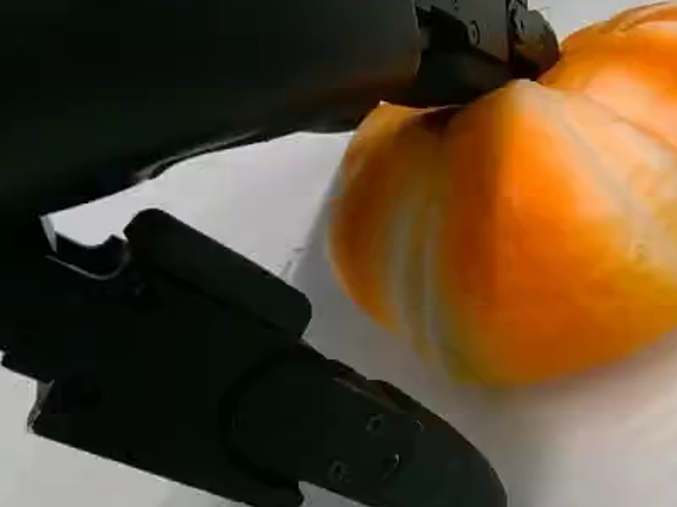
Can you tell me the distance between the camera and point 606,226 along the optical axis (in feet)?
0.362

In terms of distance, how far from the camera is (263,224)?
224mm

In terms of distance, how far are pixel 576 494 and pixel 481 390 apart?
0.103 ft

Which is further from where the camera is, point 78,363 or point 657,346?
point 657,346

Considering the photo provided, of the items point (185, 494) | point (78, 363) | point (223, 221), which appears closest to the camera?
point (78, 363)

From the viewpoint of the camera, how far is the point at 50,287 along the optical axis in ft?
0.261

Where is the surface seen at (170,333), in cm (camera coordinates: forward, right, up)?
(8.6, -2.0, -1.0)

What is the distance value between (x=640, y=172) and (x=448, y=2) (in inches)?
1.80

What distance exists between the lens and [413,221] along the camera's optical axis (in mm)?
131

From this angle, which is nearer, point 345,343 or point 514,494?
point 514,494

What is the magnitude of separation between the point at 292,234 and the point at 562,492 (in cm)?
11.8

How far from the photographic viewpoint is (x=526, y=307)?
0.380ft

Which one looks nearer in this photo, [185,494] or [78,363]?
[78,363]

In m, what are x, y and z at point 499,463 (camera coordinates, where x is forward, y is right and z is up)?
(0.133, 0.033, -0.043)

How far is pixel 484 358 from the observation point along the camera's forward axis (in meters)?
0.124

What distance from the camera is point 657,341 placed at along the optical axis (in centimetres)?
12.8

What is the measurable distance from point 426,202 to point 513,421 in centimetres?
5.0

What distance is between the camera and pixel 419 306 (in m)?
0.131

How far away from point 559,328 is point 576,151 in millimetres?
32

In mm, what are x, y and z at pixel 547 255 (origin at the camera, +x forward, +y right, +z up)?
(112, 36, 0)

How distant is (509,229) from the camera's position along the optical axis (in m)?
0.114

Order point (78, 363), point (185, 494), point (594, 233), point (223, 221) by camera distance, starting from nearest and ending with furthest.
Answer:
point (78, 363) → point (594, 233) → point (185, 494) → point (223, 221)

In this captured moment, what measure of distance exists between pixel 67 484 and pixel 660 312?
0.551 ft
